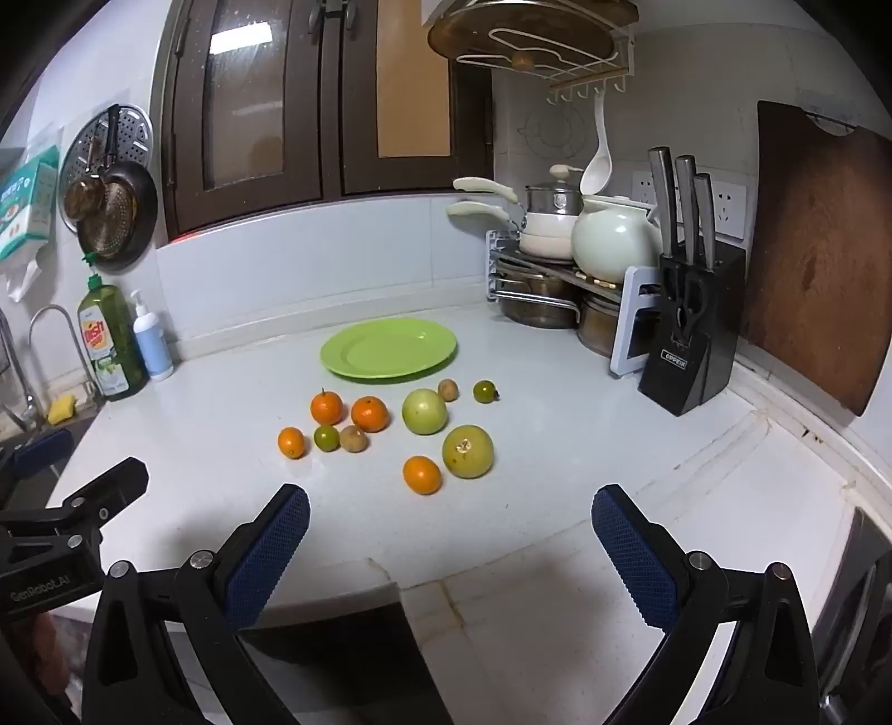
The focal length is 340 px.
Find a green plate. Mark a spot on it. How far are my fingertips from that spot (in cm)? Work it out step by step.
Where the fingertips would meet: at (453, 478), depth ≈ 12.9 cm
Green plate: at (394, 346), depth ≈ 56.6 cm
Ahead = object depth - fingertip depth = 56.6 - 12.9 = 43.7 cm
Right of the fingertips ≈ -9.4 cm
Down from the fingertips ≈ -9.9 cm
Distance = sqrt(ahead^2 + right^2 + down^2) = sqrt(43.7^2 + (-9.4)^2 + (-9.9)^2) = 45.8 cm
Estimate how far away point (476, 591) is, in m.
0.217
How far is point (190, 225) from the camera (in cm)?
51.1
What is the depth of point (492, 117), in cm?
62.6
